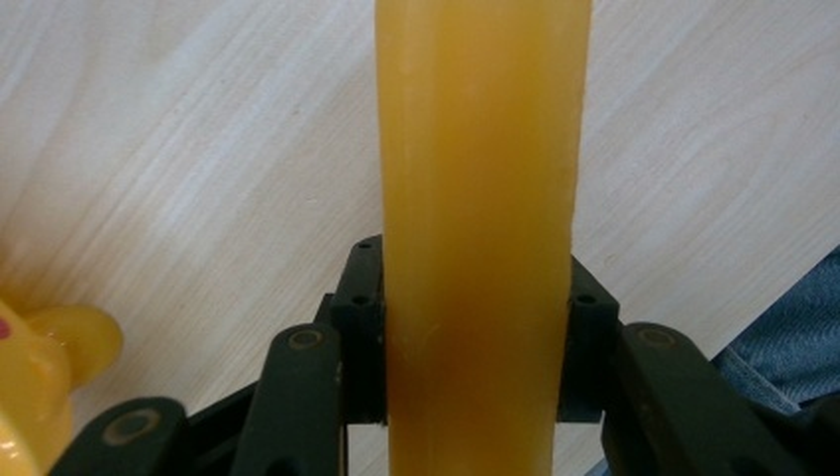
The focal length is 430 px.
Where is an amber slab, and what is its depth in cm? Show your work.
Pixel: (482, 238)
Edge pixels: (383, 238), (571, 238)
Size in the image = 571 - 383 = 188 px
Actual size ~ 3.1 cm
Distance from the camera = focal length * actual size / size in the image = 430 * 3.1 / 188 = 7.1 cm
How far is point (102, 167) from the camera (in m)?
0.152
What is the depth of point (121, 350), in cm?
16.8
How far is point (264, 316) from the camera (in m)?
0.169
